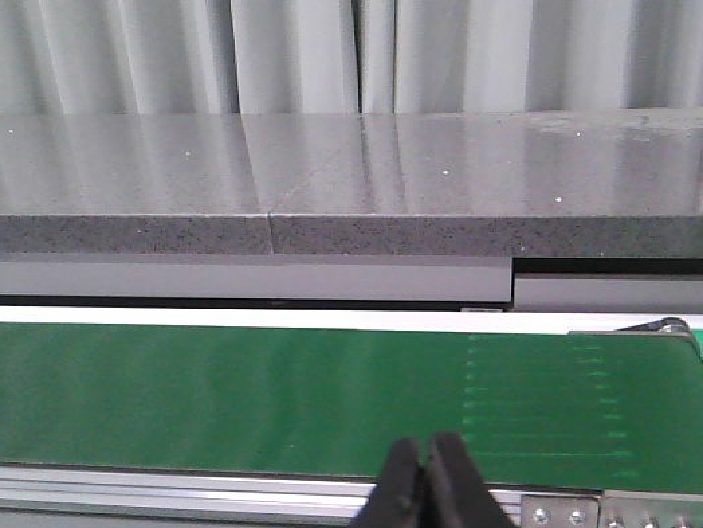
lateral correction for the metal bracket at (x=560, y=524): Right
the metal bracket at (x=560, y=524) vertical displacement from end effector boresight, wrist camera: Down 124 millimeters
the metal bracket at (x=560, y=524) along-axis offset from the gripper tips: 146 millimeters
